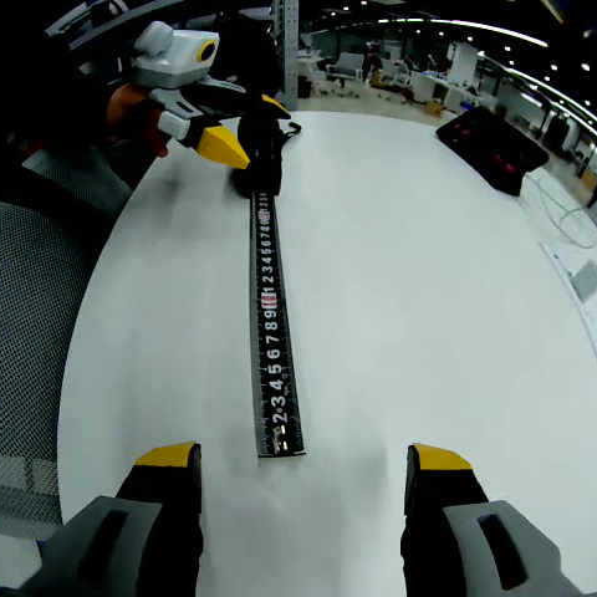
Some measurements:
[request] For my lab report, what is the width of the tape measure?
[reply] 1.0 inches
